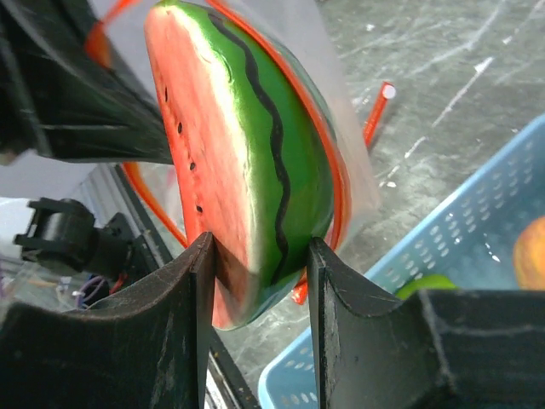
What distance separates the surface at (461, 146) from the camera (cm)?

33.2

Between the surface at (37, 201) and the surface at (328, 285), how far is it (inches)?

17.7

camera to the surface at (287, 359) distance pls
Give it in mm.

248

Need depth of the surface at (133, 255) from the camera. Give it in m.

0.511

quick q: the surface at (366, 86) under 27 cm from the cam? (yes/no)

No

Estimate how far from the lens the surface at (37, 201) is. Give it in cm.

41.1

